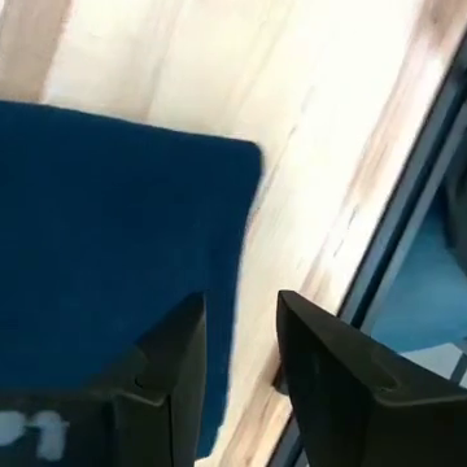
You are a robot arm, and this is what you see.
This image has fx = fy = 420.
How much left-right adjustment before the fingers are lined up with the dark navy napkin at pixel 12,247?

Left: 6.6 centimetres.

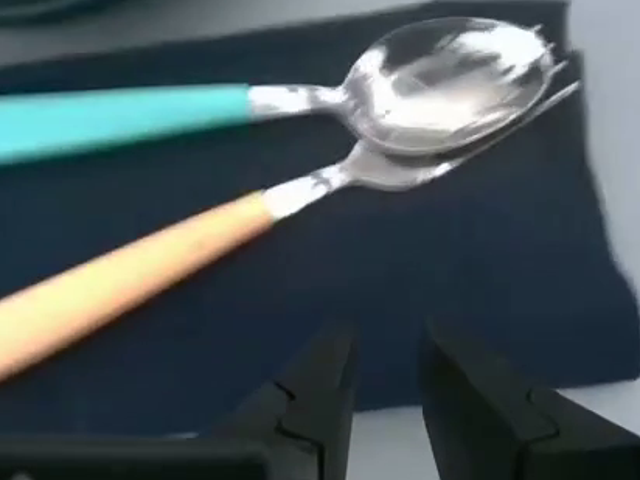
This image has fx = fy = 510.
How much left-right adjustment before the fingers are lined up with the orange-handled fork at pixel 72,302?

Left: 8.2 centimetres.

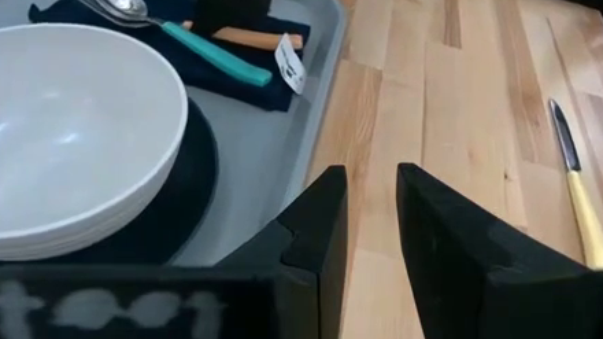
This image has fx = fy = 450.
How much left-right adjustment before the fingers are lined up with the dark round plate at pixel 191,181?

Left: 10.4 centimetres.

